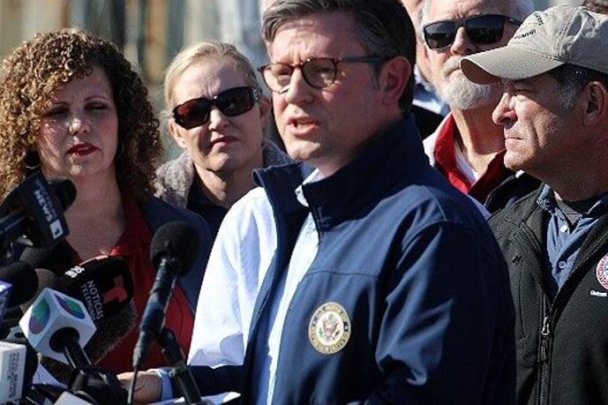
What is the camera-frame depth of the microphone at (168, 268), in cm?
709.0
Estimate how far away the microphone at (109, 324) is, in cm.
834.4
